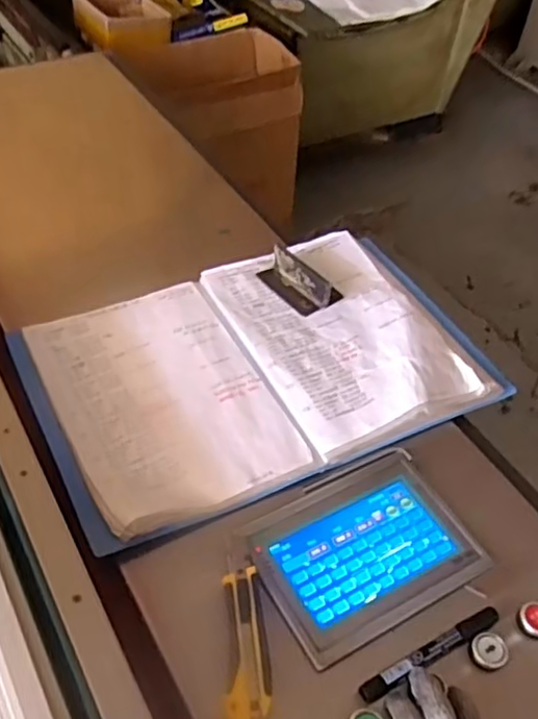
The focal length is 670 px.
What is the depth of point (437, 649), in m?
0.536
